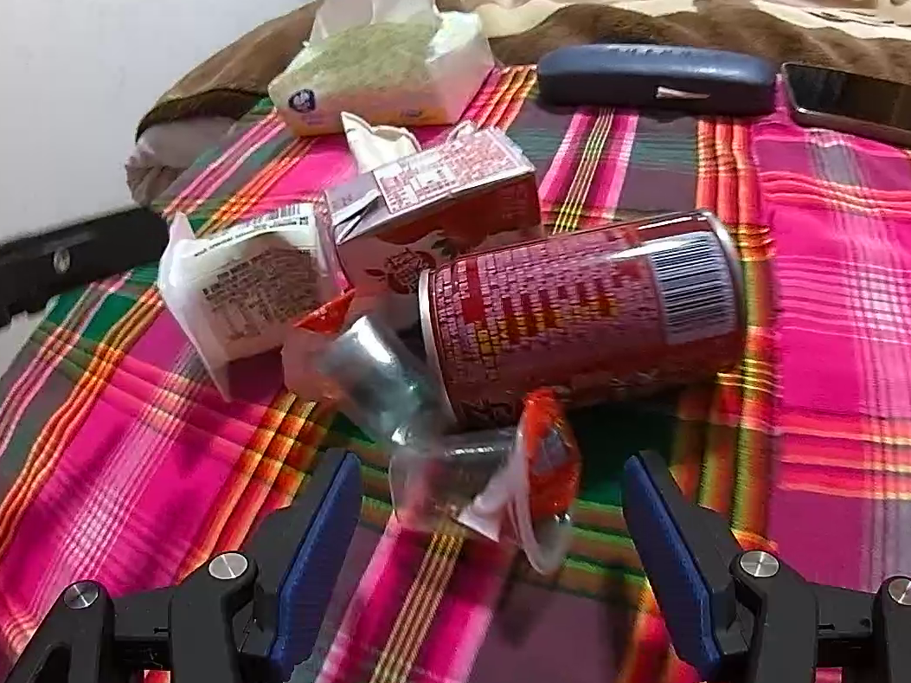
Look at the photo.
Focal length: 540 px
Input: Estimate the physical length of the red can from the picture. Answer in a sentence.
Output: In the real world, the longest dimension of the red can is about 3.3 inches.
Input: will need to grip the red can, how wide is it
Answer in a sentence.
Output: For the red can, the width is 1.8 inches.
